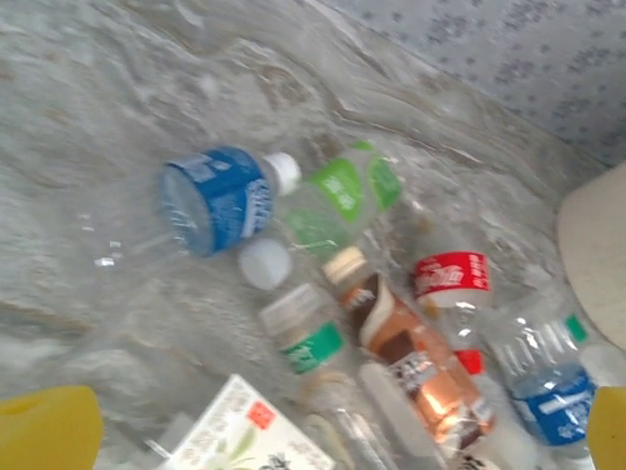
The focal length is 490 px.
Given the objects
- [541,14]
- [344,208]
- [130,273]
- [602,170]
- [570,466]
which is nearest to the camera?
[130,273]

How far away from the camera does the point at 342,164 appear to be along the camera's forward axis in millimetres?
363

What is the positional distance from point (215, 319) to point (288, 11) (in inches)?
12.34

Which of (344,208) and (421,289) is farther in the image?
(421,289)

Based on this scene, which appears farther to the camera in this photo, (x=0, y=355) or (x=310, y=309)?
(x=310, y=309)

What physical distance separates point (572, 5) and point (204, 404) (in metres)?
0.54

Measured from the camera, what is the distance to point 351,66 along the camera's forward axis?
1.625ft

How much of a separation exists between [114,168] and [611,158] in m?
0.73

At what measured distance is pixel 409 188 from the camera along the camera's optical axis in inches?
18.66

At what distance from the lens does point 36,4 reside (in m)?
0.34

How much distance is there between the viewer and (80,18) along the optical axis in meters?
0.36

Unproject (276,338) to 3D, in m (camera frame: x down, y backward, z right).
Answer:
(0.067, -0.320, -0.023)

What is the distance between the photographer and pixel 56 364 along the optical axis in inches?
10.82

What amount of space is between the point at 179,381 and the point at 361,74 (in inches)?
13.66

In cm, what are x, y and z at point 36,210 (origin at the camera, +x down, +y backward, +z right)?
(-1.5, -29.8, -16.4)

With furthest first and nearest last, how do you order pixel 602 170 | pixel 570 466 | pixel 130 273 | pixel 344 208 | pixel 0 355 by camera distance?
pixel 602 170, pixel 570 466, pixel 344 208, pixel 130 273, pixel 0 355

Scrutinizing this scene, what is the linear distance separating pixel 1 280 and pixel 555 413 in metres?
0.41

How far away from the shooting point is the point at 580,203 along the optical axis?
1.867 feet

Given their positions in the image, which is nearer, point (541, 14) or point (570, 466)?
point (570, 466)

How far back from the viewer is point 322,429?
11.87 inches

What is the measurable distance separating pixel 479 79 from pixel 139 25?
1.385 ft

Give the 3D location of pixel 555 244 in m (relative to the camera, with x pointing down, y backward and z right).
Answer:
(0.011, -0.572, 0.290)

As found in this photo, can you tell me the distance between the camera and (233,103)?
402 millimetres
